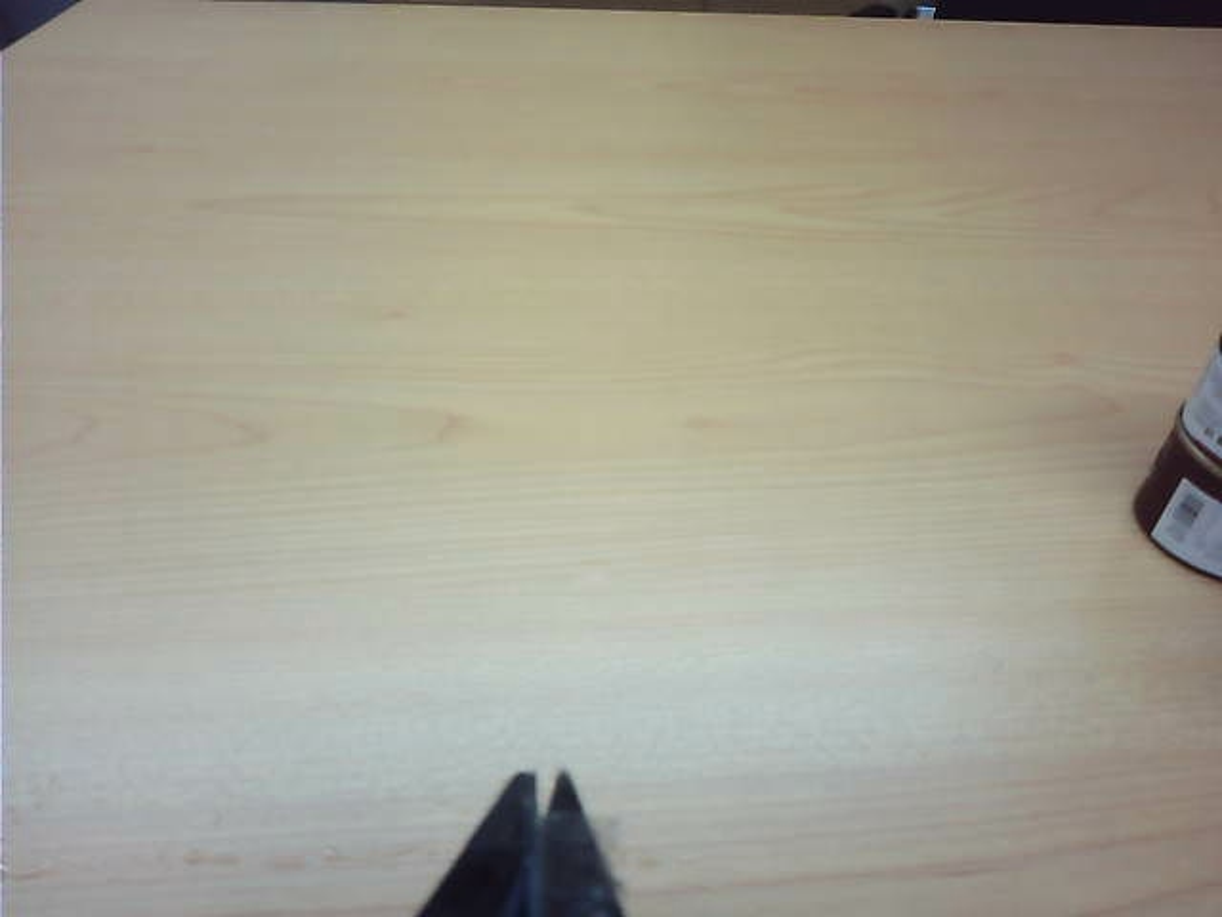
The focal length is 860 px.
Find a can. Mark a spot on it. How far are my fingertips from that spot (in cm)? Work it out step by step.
Where the fingertips would meet: at (542, 808), depth: about 9.5 cm
Can: at (1177, 505), depth: about 27.4 cm
Ahead = object depth - fingertip depth = 27.4 - 9.5 = 17.9 cm
Right of the fingertips: about 18.2 cm
Down from the fingertips: about -2.4 cm
Total distance = sqrt(ahead^2 + right^2 + down^2) = sqrt(17.9^2 + 18.2^2 + (-2.4)^2) = 25.6 cm
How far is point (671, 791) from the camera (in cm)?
21.6
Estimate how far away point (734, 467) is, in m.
0.31
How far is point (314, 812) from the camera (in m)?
0.21
